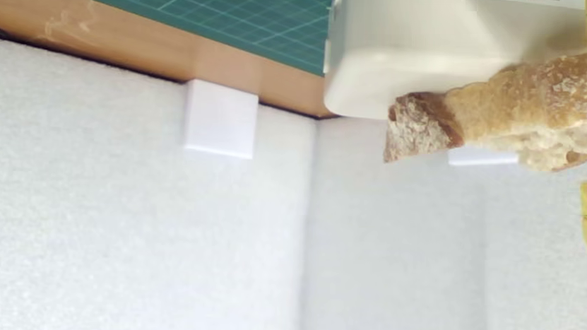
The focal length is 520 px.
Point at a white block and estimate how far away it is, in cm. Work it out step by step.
Location: (222, 108)
Edges: (185, 115), (256, 122)
Apparent size = √((256 - 185)² + (122 - 115)²) = 71 px
True size ≈ 7.4 cm
Distance from the camera = focal length · true size / apparent size = 520 · 7.4 / 71 = 54.2 cm
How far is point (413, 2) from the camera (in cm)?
21.5
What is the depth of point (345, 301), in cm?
53.0
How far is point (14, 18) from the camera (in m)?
0.38
